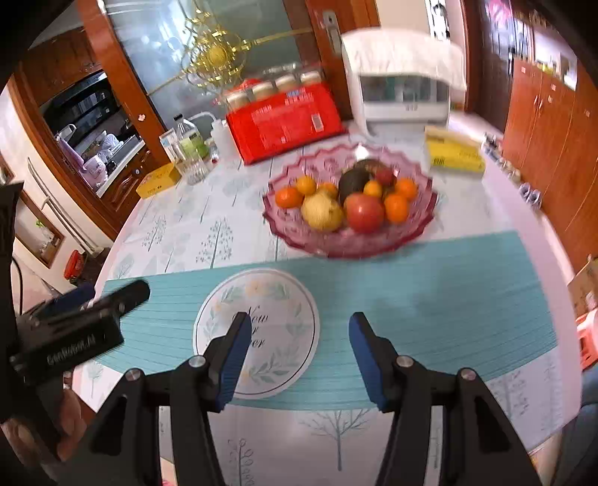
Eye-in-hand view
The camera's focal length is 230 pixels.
Say the depth of point (x=288, y=316).
Answer:
Approximately 31.6 cm.
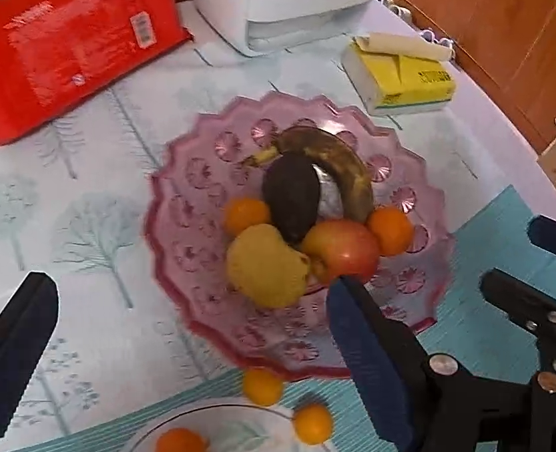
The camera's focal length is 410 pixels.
Say the depth of point (x=512, y=10).
Answer:
Approximately 145.1 cm.
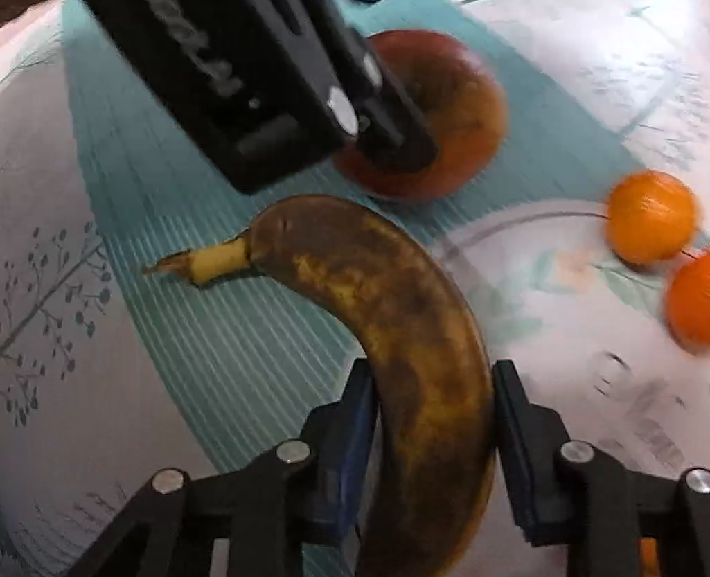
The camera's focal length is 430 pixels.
Say the depth of point (x=497, y=165).
Answer:
Approximately 16.9 cm.
